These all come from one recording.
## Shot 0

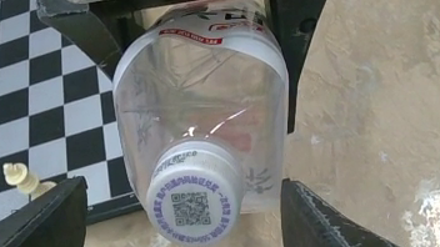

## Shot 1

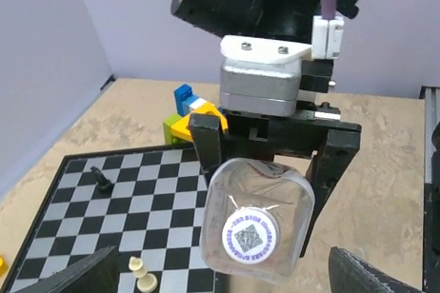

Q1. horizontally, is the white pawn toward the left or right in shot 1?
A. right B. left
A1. B.

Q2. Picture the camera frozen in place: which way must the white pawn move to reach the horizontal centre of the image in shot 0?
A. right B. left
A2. A.

